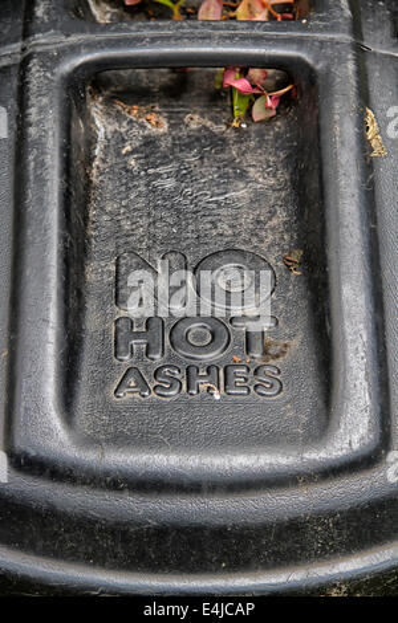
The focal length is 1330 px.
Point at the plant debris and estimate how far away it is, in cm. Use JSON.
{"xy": [374, 135], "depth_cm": 54.7}
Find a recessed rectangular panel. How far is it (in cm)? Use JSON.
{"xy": [195, 226], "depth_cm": 54.7}
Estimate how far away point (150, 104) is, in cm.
58.0
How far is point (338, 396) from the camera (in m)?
0.51
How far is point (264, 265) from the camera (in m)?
0.54
